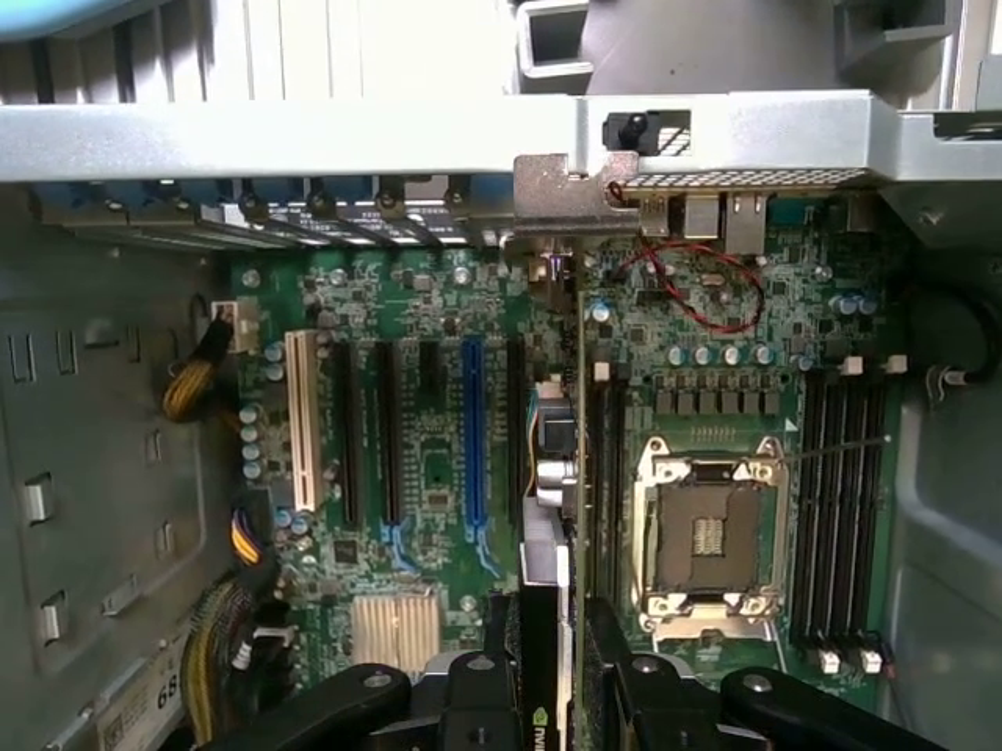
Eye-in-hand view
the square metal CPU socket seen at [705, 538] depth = 30.5 cm.
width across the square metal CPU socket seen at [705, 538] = 7.7 cm.
